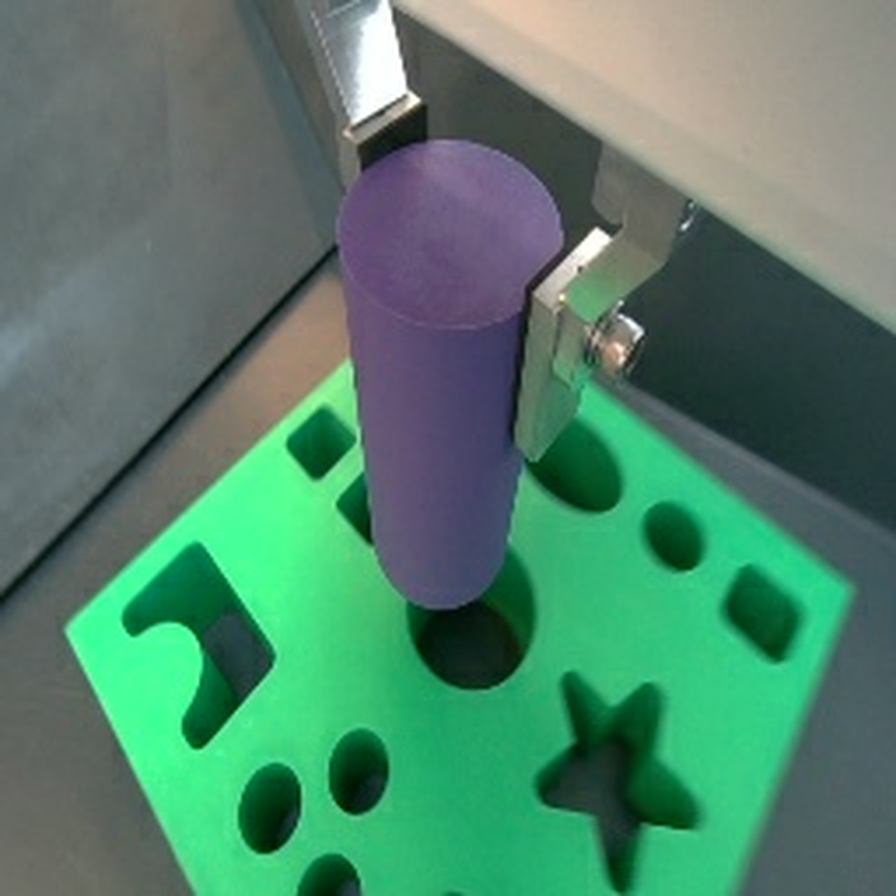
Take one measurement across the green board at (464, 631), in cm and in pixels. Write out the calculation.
Physical span: about 30.8 cm
Endpoints: (71, 631), (838, 631)
Span in pixels = 838 - 71 = 767 px
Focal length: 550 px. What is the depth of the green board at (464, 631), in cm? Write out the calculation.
Depth = focal length * physical span / span in pixels = 550 * 30.8 / 767 = 22.1 cm
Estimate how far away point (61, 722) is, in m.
0.253
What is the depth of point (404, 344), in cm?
11.3
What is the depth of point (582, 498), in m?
0.294
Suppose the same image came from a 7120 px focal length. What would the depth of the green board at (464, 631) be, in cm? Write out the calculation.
Depth = focal length * physical span / span in pixels = 7120 * 30.8 / 767 = 285.9 cm
